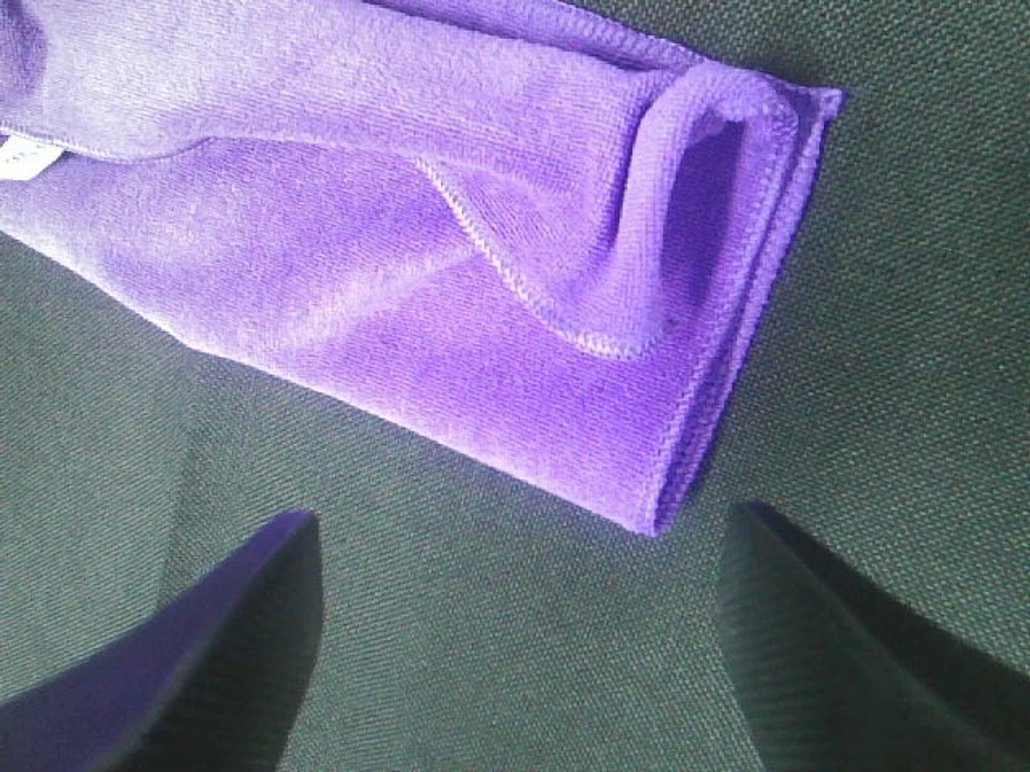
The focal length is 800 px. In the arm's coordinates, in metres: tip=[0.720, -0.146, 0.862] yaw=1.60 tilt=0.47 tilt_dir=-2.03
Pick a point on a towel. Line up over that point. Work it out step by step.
Towel: pixel (499, 224)
Spot straight below the gripper: (687, 401)
Offset right in the picture ~ -0.047 m
Offset up in the picture ~ 0.051 m
Picture right, in the arm's axes = (cos(yaw), sin(yaw)) = (cos(1.60), sin(1.60)) = (-0.029, 1.000)
Picture up, in the arm's axes = (-sin(yaw), cos(yaw)) = (-1.000, -0.029)
Move = offset right * picture right + offset up * picture up = -0.047 * (-0.029, 1.000) + 0.051 * (-1.000, -0.029) = (-0.050, -0.048) m
Target = tip + move = (0.720, -0.146) + (-0.050, -0.048) = (0.670, -0.194) m
Length of the move = sqrt((-0.050)**2 + (-0.048)**2) = 0.069 m
Already lined up (within 0.02 m)? 0.069 >= 0.02, so no
